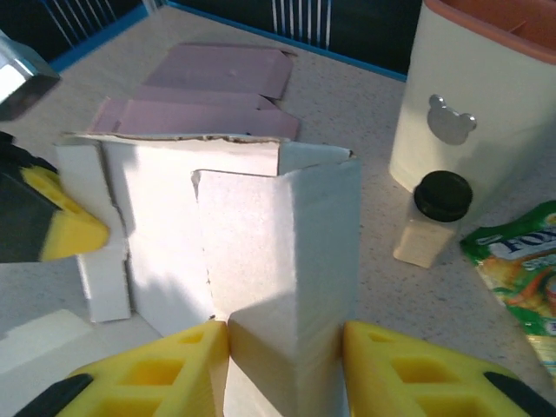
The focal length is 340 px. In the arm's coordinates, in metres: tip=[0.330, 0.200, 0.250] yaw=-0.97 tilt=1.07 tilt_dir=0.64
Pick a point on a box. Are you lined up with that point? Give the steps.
Box: pixel (261, 227)
Going straight down, the gripper lands at: (284, 338)
Error right in the picture ≈ -0.003 m
Error up in the picture ≈ 0.015 m
Picture right, in the arm's axes = (cos(yaw), sin(yaw)) = (cos(-0.97), sin(-0.97)) = (0.565, -0.825)
Picture up, in the arm's axes = (-sin(yaw), cos(yaw)) = (0.825, 0.565)
Move = error right × picture right + error up × picture up = -0.003 × (0.565, -0.825) + 0.015 × (0.825, 0.565) = (0.011, 0.011) m
Target = tip + move = (0.330, 0.200) + (0.011, 0.011) = (0.341, 0.211) m
Distance to move = √(0.011² + 0.011²) = 0.016 m
Lined up (within 0.02 m)? 0.016 < 0.02, so yes
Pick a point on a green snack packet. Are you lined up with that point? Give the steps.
Green snack packet: pixel (522, 268)
Going straight down, the gripper lands at: (284, 338)
Error right in the picture ≈ 0.205 m
Error up in the picture ≈ 0.108 m
Picture right, in the arm's axes = (cos(yaw), sin(yaw)) = (cos(-0.97), sin(-0.97)) = (0.565, -0.825)
Picture up, in the arm's axes = (-sin(yaw), cos(yaw)) = (0.825, 0.565)
Move = error right × picture right + error up × picture up = 0.205 × (0.565, -0.825) + 0.108 × (0.825, 0.565) = (0.205, -0.108) m
Target = tip + move = (0.330, 0.200) + (0.205, -0.108) = (0.535, 0.092) m
Distance to move = √(0.205² + (-0.108)²) = 0.232 m
Lined up (within 0.02 m)? 0.232 ≥ 0.02, so no
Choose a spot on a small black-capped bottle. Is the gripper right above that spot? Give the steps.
Small black-capped bottle: pixel (434, 217)
Going straight down, the gripper lands at: (284, 338)
Error right in the picture ≈ 0.112 m
Error up in the picture ≈ 0.126 m
Picture right, in the arm's axes = (cos(yaw), sin(yaw)) = (cos(-0.97), sin(-0.97)) = (0.565, -0.825)
Picture up, in the arm's axes = (-sin(yaw), cos(yaw)) = (0.825, 0.565)
Move = error right × picture right + error up × picture up = 0.112 × (0.565, -0.825) + 0.126 × (0.825, 0.565) = (0.167, -0.021) m
Target = tip + move = (0.330, 0.200) + (0.167, -0.021) = (0.497, 0.179) m
Distance to move = √(0.167² + (-0.021)²) = 0.168 m
Lined up (within 0.02 m)? 0.168 ≥ 0.02, so no
